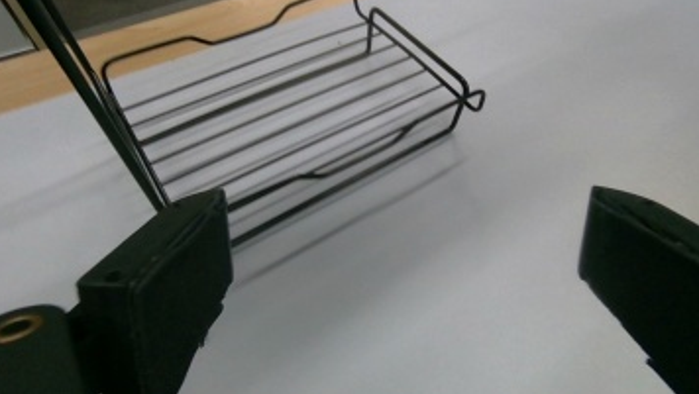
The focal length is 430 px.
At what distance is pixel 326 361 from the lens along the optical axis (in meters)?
0.216

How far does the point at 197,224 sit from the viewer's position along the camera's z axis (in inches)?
3.09

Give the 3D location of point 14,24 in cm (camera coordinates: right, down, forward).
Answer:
(-87.9, -45.4, 112.4)

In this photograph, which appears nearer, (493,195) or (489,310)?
(489,310)

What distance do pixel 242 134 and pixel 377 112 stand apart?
10.1 centimetres

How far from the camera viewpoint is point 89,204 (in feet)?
0.870

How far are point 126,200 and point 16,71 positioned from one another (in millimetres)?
199

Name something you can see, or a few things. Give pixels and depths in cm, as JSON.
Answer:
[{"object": "shelf", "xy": [289, 116], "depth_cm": 31.5}]

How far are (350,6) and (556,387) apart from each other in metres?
0.353

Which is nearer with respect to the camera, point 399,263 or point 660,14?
point 399,263

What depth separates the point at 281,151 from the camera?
0.294 meters

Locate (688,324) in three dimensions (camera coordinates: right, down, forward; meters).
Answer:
(0.054, 0.020, 0.066)

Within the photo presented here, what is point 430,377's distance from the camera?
21.4cm

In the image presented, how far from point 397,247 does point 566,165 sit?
0.143 metres

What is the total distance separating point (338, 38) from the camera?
0.373m

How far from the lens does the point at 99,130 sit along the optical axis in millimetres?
300

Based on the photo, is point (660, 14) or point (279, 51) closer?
point (279, 51)

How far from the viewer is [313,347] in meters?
0.220
